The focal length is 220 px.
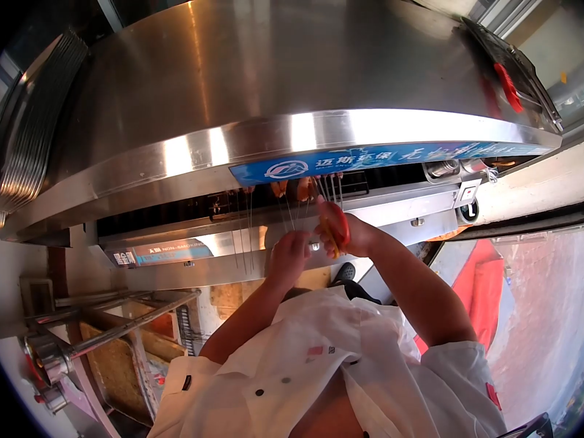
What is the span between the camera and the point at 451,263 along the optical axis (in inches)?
64.33

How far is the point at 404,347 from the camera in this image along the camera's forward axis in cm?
35.3

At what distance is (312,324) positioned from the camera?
0.363 m

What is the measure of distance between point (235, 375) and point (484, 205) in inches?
60.63

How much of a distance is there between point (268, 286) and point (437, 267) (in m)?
1.756

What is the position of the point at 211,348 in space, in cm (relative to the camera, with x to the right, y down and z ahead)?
(-16.5, 26.2, 37.9)

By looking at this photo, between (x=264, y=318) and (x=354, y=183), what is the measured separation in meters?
0.417

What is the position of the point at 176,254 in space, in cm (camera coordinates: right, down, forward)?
(-34.6, 10.9, 60.0)

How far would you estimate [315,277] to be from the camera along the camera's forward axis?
4.826 feet

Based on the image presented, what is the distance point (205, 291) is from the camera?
4.891ft

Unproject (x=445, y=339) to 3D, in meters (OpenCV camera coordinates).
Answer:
(0.258, 0.215, 0.278)

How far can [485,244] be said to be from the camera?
5.576ft

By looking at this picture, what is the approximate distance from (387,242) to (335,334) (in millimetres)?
181

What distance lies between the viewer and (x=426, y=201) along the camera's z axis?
2.109 feet

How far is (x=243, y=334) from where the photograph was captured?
15.50 inches

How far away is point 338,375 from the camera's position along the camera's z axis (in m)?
0.238

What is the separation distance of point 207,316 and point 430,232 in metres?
1.565
